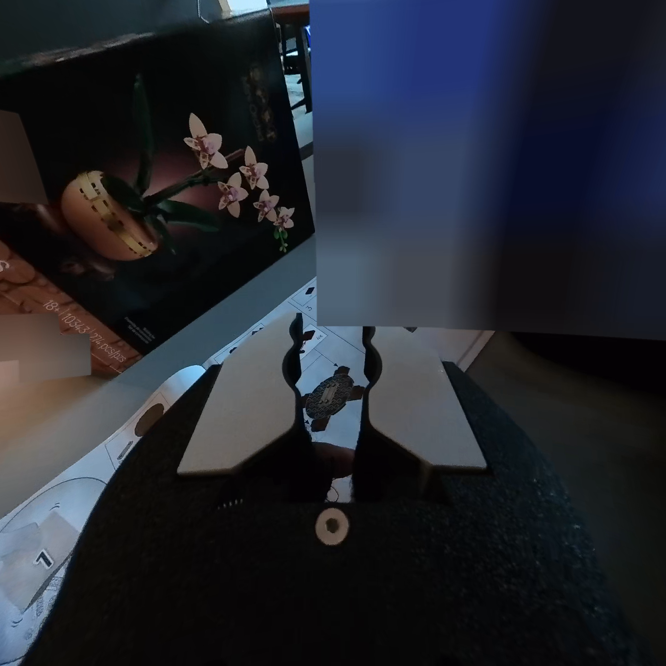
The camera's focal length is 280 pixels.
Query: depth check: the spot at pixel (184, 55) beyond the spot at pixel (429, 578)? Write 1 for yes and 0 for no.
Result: 1
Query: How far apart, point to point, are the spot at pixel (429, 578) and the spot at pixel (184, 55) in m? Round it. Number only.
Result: 0.29
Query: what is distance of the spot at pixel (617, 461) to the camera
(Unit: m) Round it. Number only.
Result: 0.17
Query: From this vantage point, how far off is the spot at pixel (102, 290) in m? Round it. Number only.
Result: 0.22
